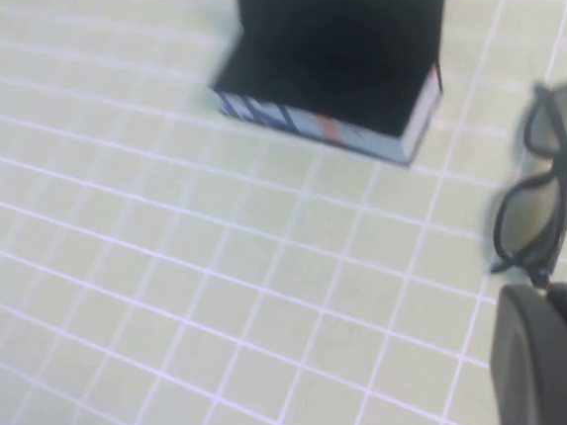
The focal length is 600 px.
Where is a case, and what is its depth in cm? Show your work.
Pixel: (336, 52)
Edges: (227, 60), (439, 69)
Apparent size = √((439 − 227)² + (69 − 60)²) = 212 px
Actual size ≈ 16.9 cm
Depth = focal length × actual size / apparent size = 600 × 16.9 / 212 = 47.8 cm
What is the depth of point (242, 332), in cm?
42.8
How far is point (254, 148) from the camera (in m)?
0.492
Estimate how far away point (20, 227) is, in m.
0.530
